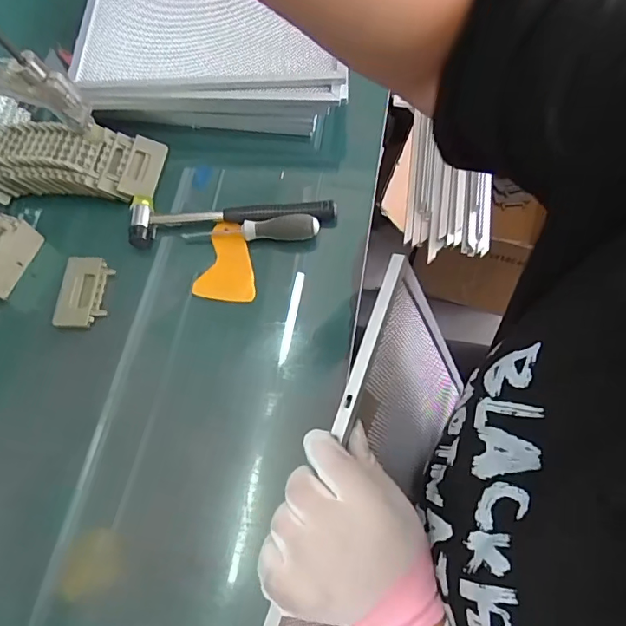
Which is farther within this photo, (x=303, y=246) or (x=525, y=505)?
(x=303, y=246)

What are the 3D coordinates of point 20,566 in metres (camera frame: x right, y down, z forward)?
(-0.485, 0.421, 0.804)

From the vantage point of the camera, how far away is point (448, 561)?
0.29 metres

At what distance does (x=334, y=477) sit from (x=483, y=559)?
0.301 ft

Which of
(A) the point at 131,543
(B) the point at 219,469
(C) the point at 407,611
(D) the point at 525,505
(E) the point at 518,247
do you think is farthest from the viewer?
(B) the point at 219,469

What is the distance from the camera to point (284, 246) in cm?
57.8

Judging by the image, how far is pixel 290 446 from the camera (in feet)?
3.63

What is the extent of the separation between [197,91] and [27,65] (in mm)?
401

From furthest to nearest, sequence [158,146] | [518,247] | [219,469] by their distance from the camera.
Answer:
1. [219,469]
2. [518,247]
3. [158,146]

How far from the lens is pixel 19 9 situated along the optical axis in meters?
0.92

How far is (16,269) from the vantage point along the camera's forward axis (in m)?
0.55

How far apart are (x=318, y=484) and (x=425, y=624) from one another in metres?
0.11

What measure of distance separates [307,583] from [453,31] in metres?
0.34

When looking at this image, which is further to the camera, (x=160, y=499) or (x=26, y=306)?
(x=160, y=499)

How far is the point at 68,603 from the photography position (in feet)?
2.73

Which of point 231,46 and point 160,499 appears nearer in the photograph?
point 231,46

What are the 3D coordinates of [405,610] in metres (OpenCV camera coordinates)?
(0.058, 0.186, 0.302)

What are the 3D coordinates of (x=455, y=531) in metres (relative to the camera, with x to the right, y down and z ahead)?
(0.087, 0.133, 0.295)

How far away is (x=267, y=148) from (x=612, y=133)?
476 millimetres

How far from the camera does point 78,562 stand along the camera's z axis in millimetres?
867

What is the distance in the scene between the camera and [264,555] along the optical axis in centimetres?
28.1

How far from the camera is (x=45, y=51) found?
100.1 centimetres

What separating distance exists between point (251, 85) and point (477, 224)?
1.295ft
